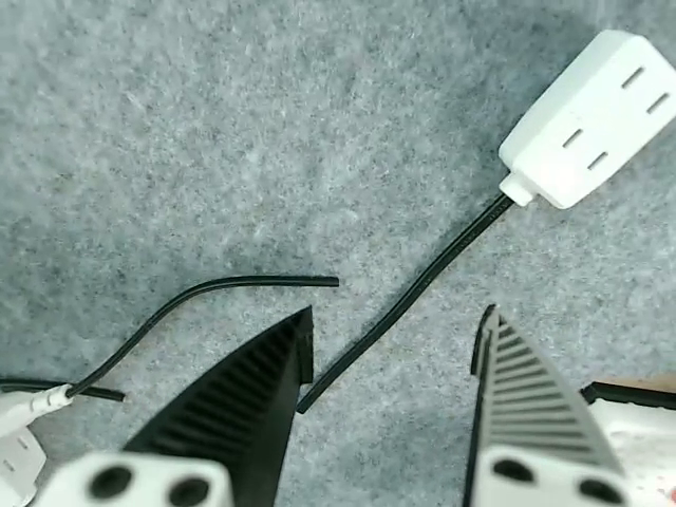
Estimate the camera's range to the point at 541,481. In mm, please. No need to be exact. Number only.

71

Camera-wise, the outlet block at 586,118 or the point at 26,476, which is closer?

outlet block at 586,118

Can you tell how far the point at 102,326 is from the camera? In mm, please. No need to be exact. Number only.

193

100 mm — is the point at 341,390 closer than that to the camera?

no

